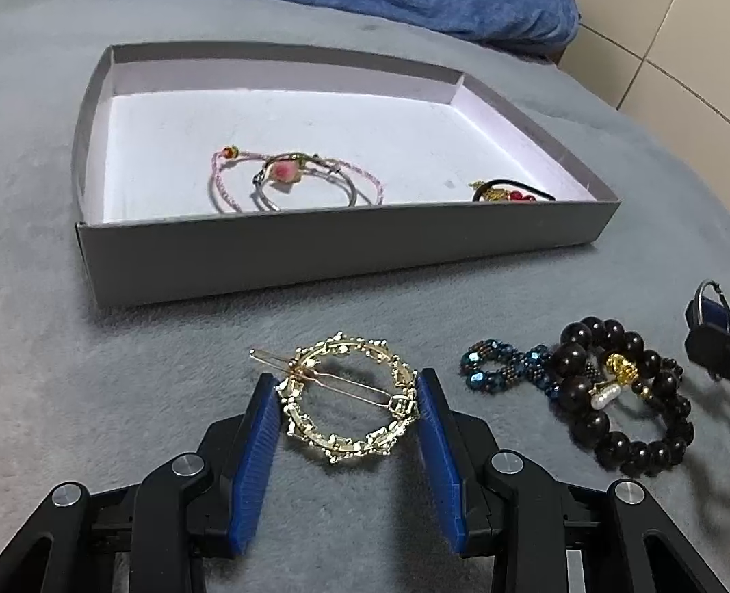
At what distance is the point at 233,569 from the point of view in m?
0.084

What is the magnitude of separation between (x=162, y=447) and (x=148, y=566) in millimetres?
54

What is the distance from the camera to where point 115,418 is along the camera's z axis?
0.100 m

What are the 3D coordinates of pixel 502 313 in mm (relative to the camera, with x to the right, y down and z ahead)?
(61, 8, 179)

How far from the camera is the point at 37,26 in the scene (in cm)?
28.2

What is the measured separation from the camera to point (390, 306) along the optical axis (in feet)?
0.532

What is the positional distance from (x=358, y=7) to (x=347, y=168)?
2.487 ft

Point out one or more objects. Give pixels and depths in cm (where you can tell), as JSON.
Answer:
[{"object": "round gold hair clip", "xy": [343, 453], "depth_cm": 11.0}, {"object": "grey open box", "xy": [350, 247], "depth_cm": 14.7}, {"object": "pink cord bracelet", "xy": [282, 172]}]

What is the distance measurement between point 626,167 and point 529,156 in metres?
0.282

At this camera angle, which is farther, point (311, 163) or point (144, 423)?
point (311, 163)

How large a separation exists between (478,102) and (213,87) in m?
0.217

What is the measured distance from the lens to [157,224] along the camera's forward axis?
10.3 cm

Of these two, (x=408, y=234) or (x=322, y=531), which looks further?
(x=408, y=234)

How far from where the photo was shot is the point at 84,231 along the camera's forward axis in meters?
0.093

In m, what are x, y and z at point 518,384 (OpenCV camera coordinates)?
(0.060, 0.034, 0.153)

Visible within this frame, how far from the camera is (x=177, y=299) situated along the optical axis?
0.133 m

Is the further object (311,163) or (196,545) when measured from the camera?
(311,163)

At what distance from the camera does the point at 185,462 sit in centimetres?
7.7
